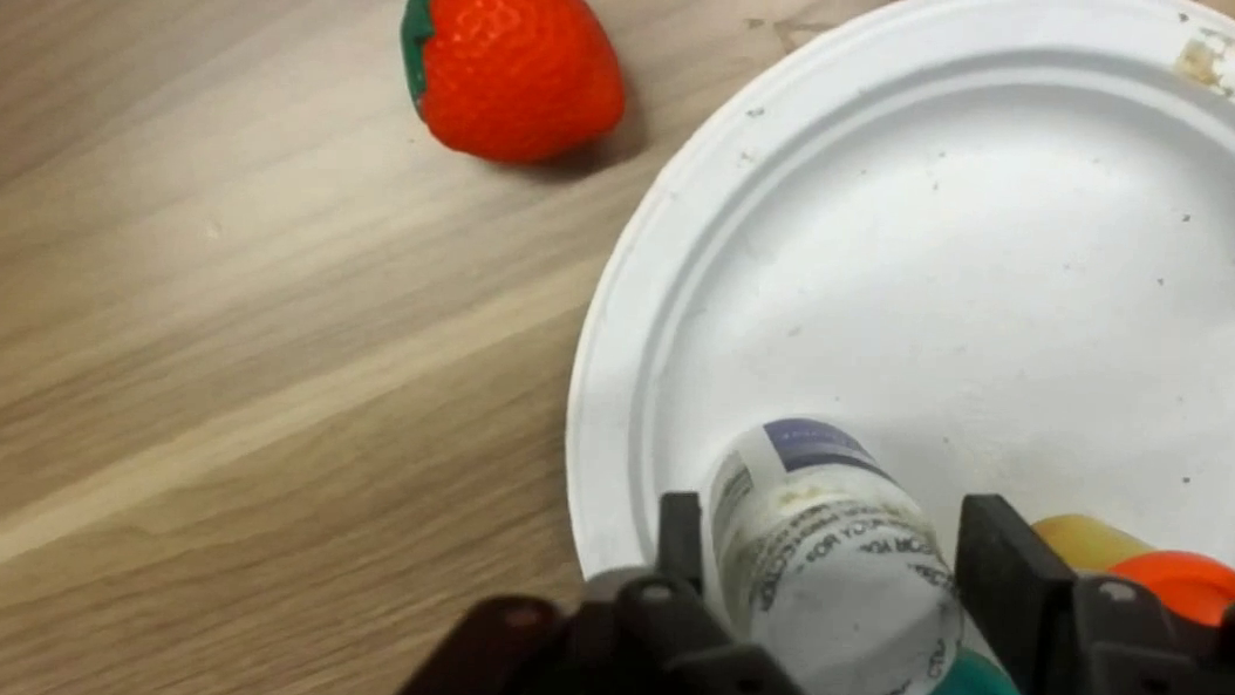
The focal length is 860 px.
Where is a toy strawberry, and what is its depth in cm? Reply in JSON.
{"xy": [510, 60], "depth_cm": 17.6}
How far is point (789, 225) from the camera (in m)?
0.22
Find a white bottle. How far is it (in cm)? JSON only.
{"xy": [838, 584], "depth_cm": 14.4}
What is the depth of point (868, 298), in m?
0.22
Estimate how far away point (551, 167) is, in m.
0.22
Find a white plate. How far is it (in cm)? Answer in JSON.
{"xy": [1025, 242], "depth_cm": 22.0}
